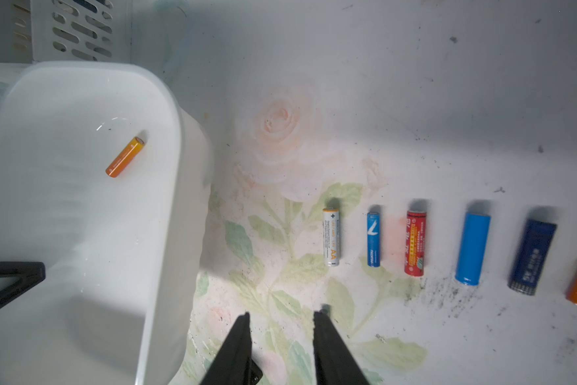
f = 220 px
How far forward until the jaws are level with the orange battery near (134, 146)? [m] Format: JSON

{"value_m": 0.168}

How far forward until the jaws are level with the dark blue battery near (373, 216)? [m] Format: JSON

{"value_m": 0.098}

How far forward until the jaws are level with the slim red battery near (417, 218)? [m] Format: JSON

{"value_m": 0.085}

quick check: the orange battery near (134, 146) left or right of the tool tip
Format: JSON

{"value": "left"}

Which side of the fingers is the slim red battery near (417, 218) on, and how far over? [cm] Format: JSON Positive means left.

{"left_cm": -10.9}

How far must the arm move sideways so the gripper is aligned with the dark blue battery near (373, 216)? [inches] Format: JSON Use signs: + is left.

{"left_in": -3.2}

